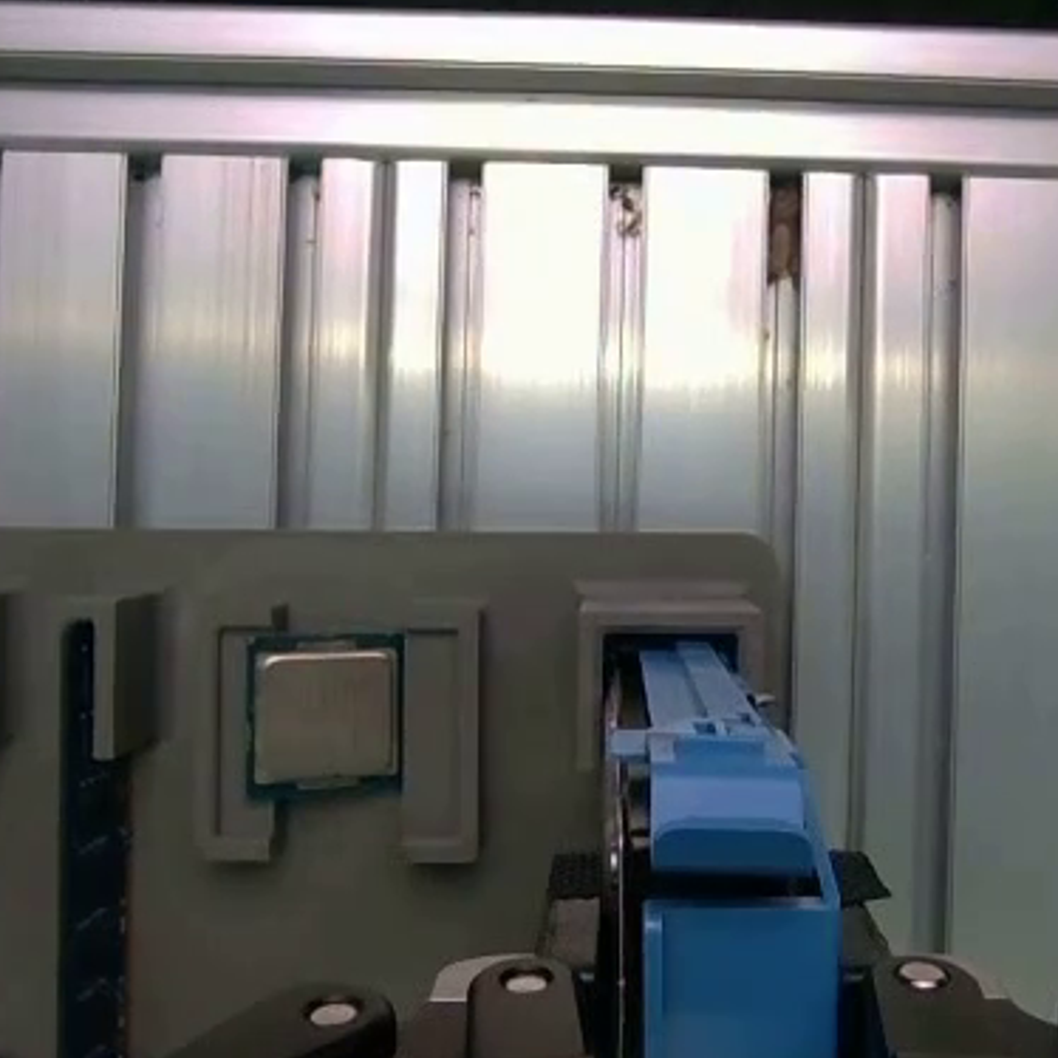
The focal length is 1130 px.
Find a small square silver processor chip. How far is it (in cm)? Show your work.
Position in the image: (321, 705)
Opposite edges: (253, 715), (394, 715)
Apparent size = 394 − 253 = 141 px
True size ≈ 3.2 cm
Distance = focal length × true size ÷ apparent size = 1130 × 3.2 ÷ 141 = 25.6 cm
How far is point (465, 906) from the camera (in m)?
0.27
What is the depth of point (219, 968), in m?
0.27
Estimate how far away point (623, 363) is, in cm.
28.3
